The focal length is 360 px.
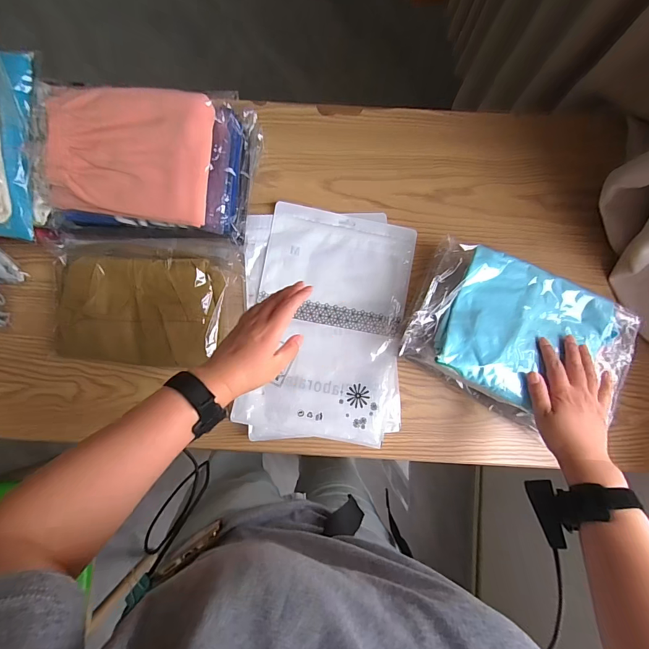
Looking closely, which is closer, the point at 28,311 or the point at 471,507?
the point at 28,311

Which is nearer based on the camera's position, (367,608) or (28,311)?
(367,608)

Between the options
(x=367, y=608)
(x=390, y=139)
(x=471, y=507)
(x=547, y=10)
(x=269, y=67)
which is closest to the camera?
(x=367, y=608)

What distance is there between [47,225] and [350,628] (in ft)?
2.08

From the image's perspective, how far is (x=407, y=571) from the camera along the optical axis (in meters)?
0.27

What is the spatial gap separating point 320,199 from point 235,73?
1205 mm

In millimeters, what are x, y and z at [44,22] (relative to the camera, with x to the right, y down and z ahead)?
(-1185, -1277, 1512)

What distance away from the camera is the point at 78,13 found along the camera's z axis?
1.52m

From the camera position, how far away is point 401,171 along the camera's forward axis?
0.59 meters

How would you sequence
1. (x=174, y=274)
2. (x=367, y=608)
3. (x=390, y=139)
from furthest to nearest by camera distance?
(x=390, y=139) → (x=174, y=274) → (x=367, y=608)

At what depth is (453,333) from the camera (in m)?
0.47

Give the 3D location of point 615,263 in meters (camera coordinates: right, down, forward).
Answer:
(0.467, -0.098, 0.574)

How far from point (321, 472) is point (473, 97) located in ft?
3.62

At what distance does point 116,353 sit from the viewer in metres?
0.56

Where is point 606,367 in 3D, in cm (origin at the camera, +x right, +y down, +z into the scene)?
(38.5, 5.9, 48.8)

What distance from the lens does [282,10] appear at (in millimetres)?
1320

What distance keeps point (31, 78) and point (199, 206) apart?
0.29 metres

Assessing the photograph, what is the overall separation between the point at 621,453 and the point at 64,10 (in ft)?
7.94

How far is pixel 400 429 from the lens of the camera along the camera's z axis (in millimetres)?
569

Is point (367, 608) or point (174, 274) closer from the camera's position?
point (367, 608)

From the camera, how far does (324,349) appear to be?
0.57 metres

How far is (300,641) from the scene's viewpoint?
6.49 inches

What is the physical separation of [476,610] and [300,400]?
36.7 centimetres
